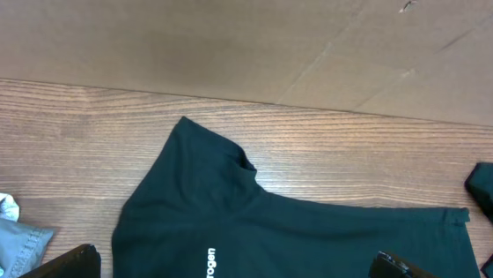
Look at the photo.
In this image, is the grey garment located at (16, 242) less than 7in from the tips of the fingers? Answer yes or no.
no
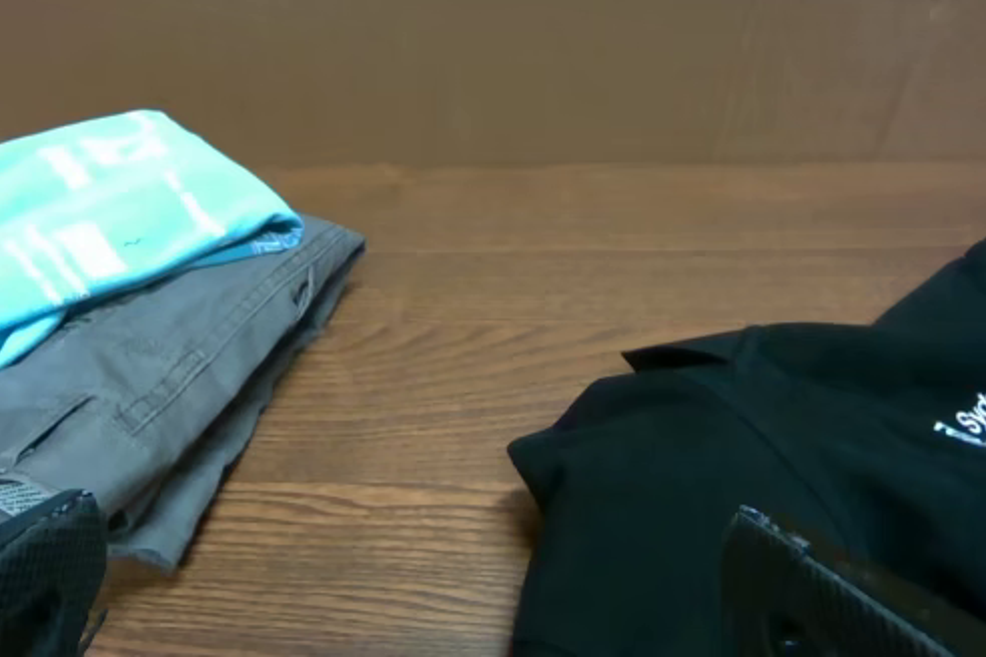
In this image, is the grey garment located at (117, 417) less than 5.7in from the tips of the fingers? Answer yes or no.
no
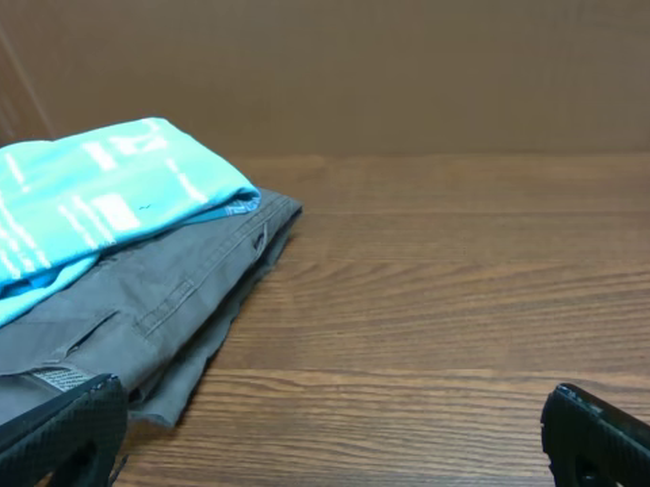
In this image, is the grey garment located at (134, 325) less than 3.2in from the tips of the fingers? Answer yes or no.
no
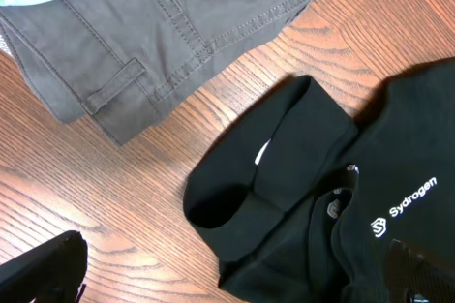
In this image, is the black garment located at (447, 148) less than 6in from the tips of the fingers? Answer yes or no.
no
